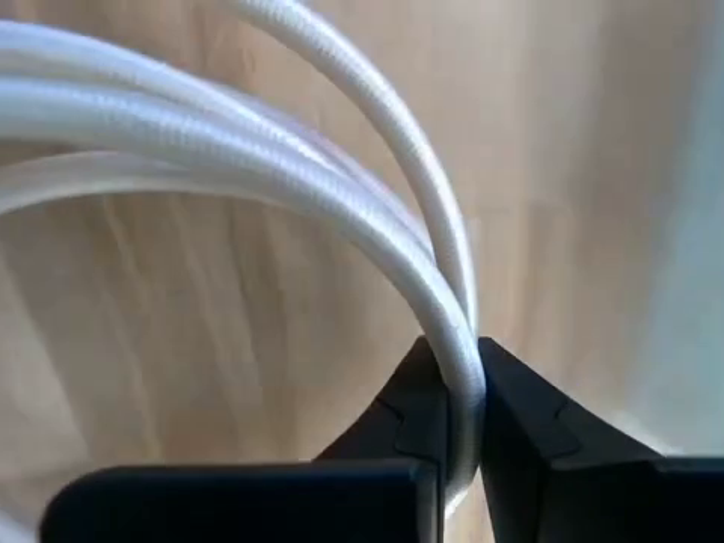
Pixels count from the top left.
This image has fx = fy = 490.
From this vantage point, how far off is the surface at [525, 457] (m)?
0.062 m
how far is the surface at [468, 144] from the surface at [525, 457] in real life
In m, please.
0.081 m
Please tell me whether the surface at [468, 144] or the surface at [575, 325] is farther from the camera.
The surface at [575, 325]
Need to know the nearer one: the surface at [441, 83] or the surface at [115, 426].
The surface at [441, 83]
The surface at [688, 103] — depth (m)?
0.125 m
How far is the surface at [474, 70] from me, looking through this camera (m)?
0.112 m
